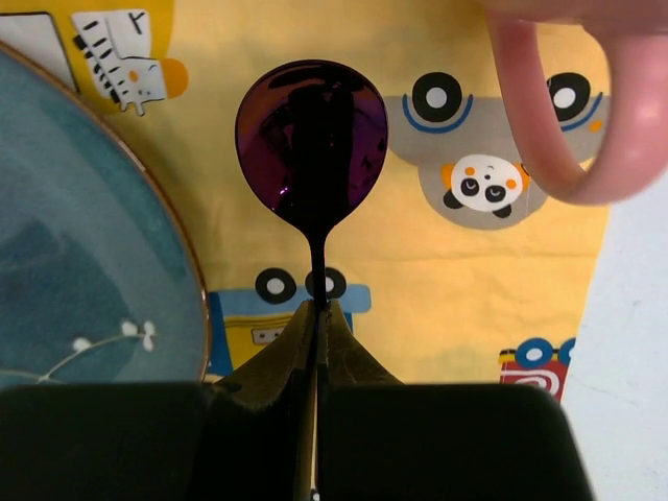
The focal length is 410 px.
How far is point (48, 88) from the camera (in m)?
0.124
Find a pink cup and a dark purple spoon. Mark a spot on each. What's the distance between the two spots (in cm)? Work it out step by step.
Pink cup: at (629, 28), depth ≈ 6.5 cm
Dark purple spoon: at (311, 120), depth ≈ 11.3 cm
Gap across the image ≈ 5.4 cm
Depth gap = 11.3 − 6.5 = 4.8 cm
Straight-line distance = √(gap across the image² + depth gap²) = √(5.4² + 4.8²) = 7.2 cm
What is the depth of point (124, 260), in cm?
16.7
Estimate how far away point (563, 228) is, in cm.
17.3
